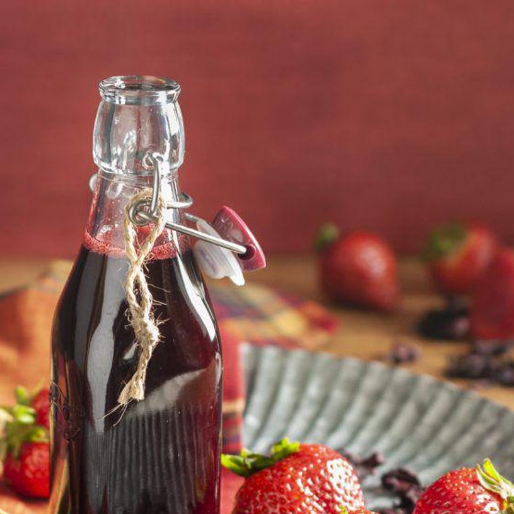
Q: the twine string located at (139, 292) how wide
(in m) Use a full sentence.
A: A gripper closing on the twine string located at (139, 292) needs an opening of about 0.007 m.
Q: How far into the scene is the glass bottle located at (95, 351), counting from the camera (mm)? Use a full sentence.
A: Looking through the camera, the glass bottle located at (95, 351) is about 562 mm away.
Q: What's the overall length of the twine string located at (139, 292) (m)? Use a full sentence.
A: Along its longest axis, the twine string located at (139, 292) measures 0.070 m.
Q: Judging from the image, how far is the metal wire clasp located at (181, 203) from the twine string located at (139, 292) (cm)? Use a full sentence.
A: From the metal wire clasp located at (181, 203) to the twine string located at (139, 292) it is 3.3 cm.
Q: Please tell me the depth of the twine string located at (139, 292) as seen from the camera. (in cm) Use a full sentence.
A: Seen from the camera, the twine string located at (139, 292) lies at a depth of 55.7 cm.
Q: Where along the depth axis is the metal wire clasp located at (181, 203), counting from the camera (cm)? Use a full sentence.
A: In camera coordinates, the metal wire clasp located at (181, 203) has a depth of 55.6 cm.
